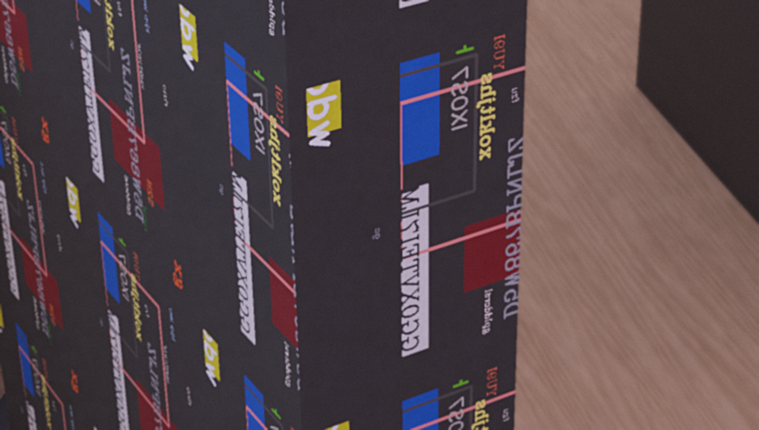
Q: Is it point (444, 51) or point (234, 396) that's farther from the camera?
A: point (234, 396)
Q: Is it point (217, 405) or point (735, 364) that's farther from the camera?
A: point (735, 364)
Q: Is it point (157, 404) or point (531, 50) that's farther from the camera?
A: point (531, 50)
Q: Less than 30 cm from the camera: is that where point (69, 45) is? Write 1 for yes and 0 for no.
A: 0
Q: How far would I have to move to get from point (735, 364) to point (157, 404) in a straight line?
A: 188.4 cm
